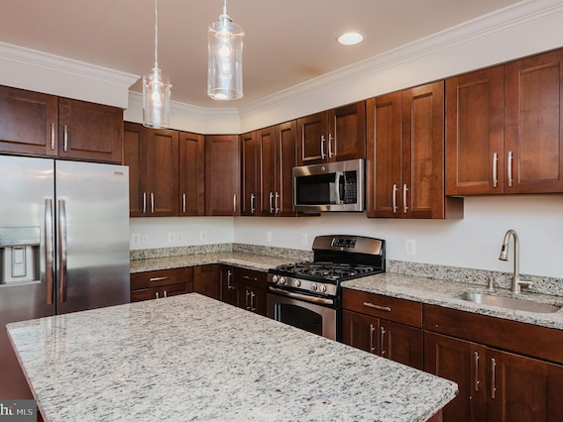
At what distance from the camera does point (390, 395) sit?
97 cm

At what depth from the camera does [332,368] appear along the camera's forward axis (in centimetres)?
114

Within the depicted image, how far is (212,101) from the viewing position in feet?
12.8

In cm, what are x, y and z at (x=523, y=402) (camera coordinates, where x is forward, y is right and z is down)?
(175, 118, 93)

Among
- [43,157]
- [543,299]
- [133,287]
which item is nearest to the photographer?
[543,299]

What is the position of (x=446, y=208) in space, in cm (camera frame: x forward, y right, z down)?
(238, 109, -2)

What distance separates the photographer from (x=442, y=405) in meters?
0.95

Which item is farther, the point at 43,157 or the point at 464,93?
the point at 43,157

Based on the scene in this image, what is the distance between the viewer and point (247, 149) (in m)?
3.96

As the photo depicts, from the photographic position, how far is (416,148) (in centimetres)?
250

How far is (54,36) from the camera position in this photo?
2447mm

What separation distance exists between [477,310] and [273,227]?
247 cm

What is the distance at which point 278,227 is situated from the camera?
4.01 m

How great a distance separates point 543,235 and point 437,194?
25.3 inches

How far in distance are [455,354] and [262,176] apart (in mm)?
2407

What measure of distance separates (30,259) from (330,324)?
7.13 feet

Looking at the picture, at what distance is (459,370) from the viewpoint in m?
1.99

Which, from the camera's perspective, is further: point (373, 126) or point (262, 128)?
point (262, 128)

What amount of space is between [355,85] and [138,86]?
1999mm

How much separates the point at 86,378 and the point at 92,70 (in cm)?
268

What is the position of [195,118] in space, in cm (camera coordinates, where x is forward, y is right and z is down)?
(415, -98, -106)

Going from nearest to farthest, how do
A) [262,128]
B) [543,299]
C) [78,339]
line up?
[78,339] → [543,299] → [262,128]

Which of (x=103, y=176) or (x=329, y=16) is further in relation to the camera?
(x=103, y=176)
